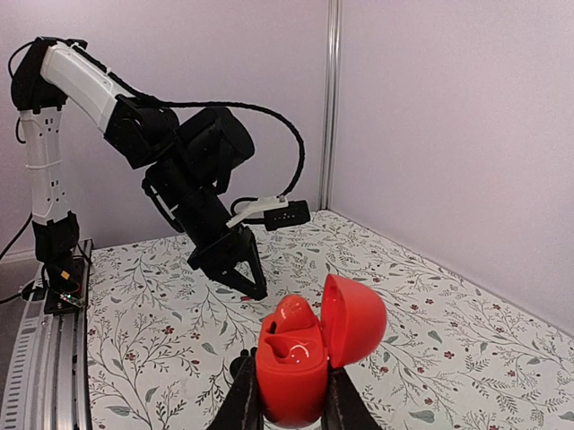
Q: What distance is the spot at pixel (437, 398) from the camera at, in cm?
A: ~30.7 cm
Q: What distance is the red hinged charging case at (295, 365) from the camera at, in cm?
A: ~7.3 cm
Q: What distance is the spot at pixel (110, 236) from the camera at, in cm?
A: ~72.0 cm
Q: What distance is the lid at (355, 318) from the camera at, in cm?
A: ~7.4 cm
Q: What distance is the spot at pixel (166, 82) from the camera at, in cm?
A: ~66.9 cm
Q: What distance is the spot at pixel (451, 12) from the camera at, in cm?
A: ~51.6 cm
